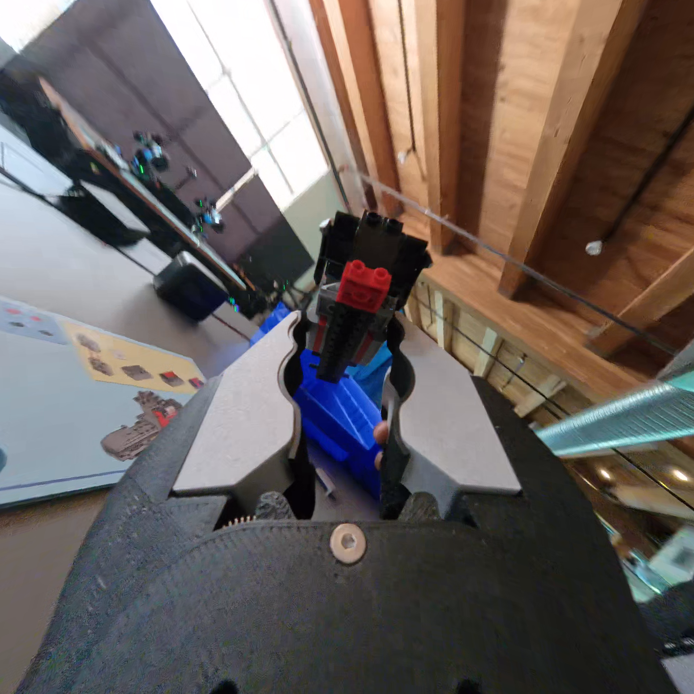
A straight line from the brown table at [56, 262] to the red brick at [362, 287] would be 0.28 metres long.
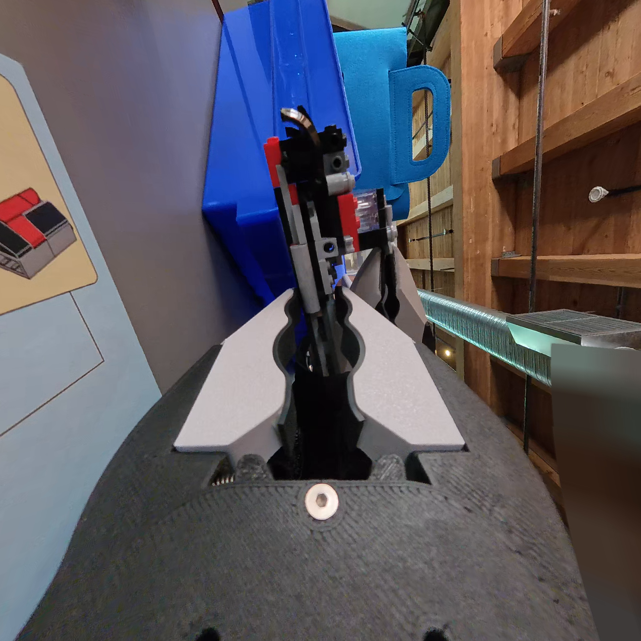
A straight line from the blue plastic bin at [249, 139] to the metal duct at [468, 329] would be 3.53 metres long.
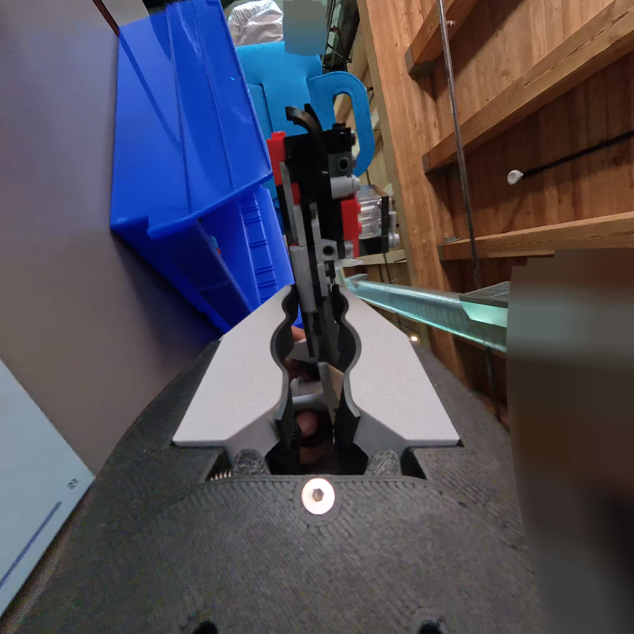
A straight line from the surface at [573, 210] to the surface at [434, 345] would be 2.36 metres long.
